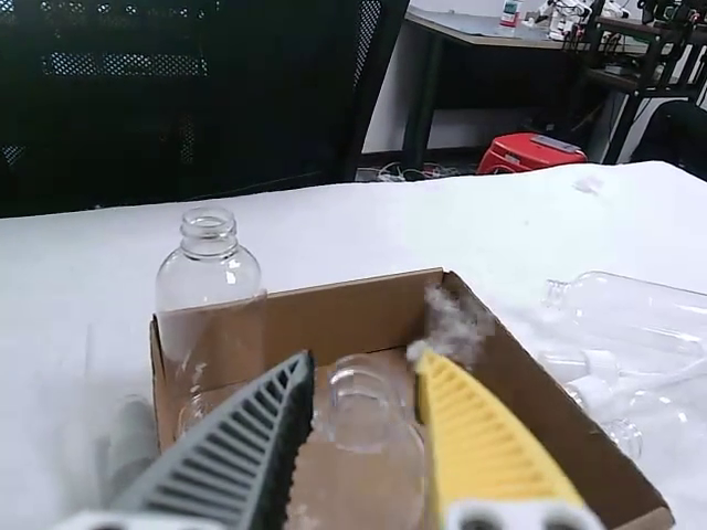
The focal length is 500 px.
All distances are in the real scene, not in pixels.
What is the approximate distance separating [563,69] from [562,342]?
201.3 centimetres

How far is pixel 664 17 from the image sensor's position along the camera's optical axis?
140.6 cm

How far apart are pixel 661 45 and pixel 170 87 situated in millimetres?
1440

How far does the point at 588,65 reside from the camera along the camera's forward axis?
1.74 m

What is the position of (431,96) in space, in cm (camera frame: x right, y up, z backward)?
(31.6, 68.8, -202.9)

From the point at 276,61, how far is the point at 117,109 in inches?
6.69

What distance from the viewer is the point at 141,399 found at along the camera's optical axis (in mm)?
245

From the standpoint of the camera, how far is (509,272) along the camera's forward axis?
379 millimetres

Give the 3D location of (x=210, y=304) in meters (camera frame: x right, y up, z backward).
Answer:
(-0.059, -0.016, -0.204)

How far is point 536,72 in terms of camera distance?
6.791ft

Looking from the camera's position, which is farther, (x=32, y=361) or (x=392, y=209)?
(x=392, y=209)

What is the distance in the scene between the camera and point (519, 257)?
1.301ft

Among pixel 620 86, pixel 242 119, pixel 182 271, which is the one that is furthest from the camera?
pixel 620 86

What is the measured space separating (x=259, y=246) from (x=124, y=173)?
26.8 cm

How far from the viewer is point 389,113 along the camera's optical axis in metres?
2.17

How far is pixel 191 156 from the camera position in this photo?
573 millimetres

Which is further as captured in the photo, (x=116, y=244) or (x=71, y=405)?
(x=116, y=244)
